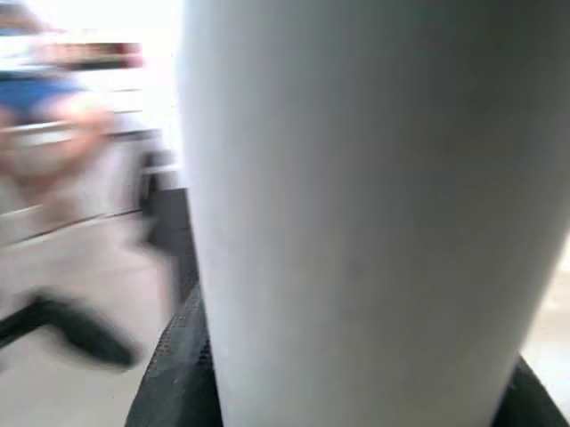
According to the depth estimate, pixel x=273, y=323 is 54 mm from the camera.
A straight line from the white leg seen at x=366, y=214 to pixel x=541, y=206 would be 23 mm long.
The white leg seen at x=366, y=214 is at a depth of 46 mm.
